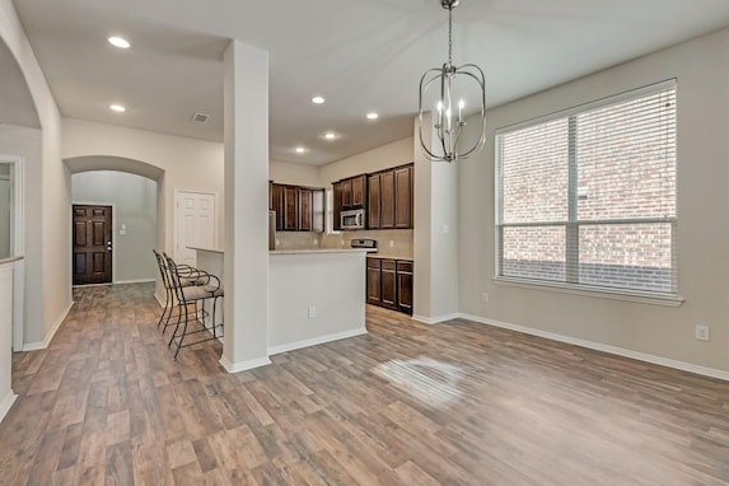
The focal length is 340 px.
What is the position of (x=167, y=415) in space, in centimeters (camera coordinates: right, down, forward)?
(-135, 117, 232)

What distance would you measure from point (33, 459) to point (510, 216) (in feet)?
16.0

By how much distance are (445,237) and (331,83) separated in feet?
8.42

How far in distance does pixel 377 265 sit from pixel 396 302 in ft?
2.52

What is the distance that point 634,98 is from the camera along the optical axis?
344cm

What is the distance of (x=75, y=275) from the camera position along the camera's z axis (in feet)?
26.3

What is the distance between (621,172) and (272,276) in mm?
3757

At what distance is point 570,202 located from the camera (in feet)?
13.0

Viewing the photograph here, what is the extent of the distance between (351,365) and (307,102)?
10.8ft

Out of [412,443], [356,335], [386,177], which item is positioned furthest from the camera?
[386,177]

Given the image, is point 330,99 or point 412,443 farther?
point 330,99

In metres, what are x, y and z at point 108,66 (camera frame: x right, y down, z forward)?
(-2.64, -1.82, 3.41)

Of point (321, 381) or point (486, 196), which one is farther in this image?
point (486, 196)

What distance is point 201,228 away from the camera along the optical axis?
6019 millimetres

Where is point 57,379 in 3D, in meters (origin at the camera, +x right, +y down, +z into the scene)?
(-2.59, 1.15, 2.85)

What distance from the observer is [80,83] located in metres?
3.75

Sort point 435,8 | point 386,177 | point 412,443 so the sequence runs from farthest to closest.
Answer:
point 386,177, point 435,8, point 412,443

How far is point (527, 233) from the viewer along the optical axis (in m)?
4.39

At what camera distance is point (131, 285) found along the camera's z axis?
27.1ft

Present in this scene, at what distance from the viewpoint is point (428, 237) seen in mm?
4766

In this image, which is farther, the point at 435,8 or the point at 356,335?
the point at 356,335

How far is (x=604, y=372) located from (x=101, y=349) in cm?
500

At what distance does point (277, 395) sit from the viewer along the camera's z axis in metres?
2.63
